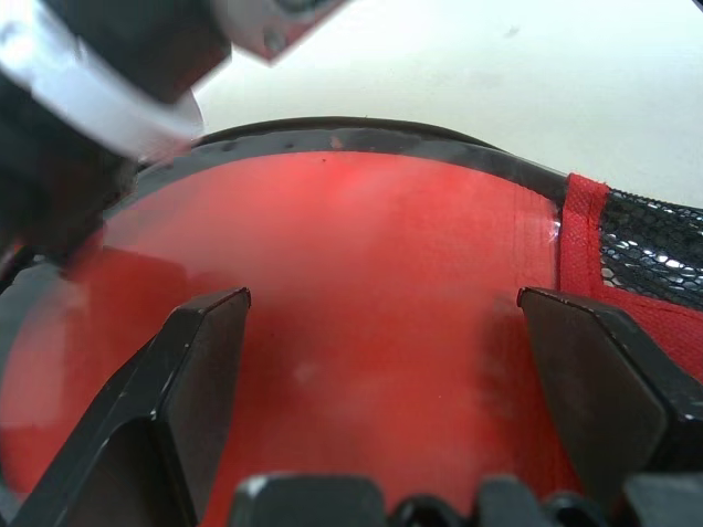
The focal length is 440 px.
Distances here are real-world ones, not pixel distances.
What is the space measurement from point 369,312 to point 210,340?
0.171ft

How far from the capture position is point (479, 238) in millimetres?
132

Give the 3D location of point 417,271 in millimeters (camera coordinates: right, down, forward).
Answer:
(19, 2, 126)

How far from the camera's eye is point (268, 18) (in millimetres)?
89

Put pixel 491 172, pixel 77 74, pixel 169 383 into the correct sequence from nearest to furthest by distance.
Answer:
pixel 169 383 < pixel 77 74 < pixel 491 172

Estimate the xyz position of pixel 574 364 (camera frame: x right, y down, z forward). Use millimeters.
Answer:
(41, 18, 79)

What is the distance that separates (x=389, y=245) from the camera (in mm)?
134

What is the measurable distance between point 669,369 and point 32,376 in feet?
0.48

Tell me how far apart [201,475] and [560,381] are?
6.7cm

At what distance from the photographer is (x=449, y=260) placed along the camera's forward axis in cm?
12.8

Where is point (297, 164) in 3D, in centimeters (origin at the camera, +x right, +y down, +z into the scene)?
(-2.0, -3.8, 16.8)

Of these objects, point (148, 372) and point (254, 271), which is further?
point (254, 271)

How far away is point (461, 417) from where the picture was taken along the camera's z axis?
98 millimetres

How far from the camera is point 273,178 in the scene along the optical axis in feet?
0.54

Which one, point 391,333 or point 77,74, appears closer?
point 77,74

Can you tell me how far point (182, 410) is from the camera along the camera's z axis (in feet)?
0.21

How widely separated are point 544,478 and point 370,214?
0.289 feet

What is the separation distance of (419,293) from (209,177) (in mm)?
97

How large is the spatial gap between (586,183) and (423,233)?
0.05 m

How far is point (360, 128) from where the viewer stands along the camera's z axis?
0.18 metres

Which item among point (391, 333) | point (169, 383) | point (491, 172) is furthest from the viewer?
point (491, 172)

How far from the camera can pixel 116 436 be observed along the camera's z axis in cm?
5.6

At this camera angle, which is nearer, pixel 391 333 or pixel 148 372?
pixel 148 372
